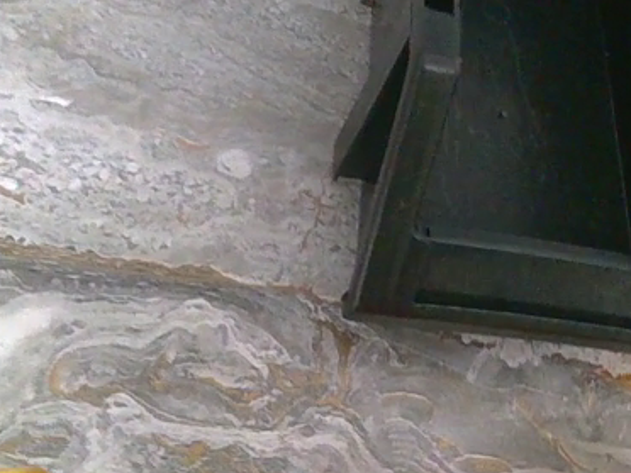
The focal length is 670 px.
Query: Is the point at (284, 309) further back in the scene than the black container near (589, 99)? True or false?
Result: false
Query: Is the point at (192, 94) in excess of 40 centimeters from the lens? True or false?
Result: false
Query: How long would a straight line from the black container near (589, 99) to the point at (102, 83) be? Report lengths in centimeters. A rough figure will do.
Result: 17 centimeters
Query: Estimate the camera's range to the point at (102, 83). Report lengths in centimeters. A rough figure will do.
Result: 20 centimeters
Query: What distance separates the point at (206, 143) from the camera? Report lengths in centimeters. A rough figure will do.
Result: 21 centimeters
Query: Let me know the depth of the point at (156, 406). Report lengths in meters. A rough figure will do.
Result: 0.17 meters
